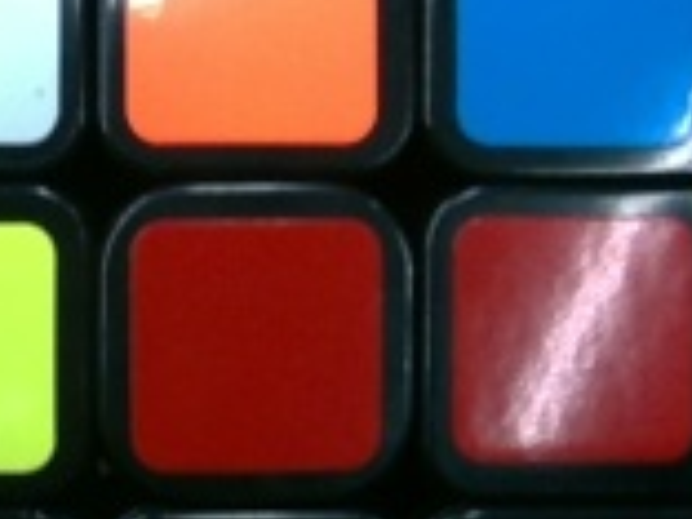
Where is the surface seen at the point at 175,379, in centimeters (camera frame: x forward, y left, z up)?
(6.7, 1.2, -0.8)

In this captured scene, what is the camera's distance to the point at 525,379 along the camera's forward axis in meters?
0.072

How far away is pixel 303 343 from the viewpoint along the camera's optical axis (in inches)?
2.71

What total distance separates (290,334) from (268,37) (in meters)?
0.021

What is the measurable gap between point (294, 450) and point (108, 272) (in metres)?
0.018

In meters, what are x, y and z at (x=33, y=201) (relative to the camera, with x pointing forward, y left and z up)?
(0.065, 0.022, 0.004)

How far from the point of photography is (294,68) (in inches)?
2.67

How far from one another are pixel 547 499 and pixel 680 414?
1.1 centimetres

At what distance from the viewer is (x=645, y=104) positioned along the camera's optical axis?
0.073 metres

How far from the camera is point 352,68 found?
6.9cm

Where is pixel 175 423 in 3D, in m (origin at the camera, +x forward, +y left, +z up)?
(0.067, 0.012, -0.012)

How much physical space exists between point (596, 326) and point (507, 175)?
0.040 ft

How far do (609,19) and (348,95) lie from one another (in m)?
0.019

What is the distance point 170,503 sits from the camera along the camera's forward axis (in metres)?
0.068

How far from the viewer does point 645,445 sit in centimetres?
7.3

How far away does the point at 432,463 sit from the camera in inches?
2.82

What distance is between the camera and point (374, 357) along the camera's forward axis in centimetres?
7.0
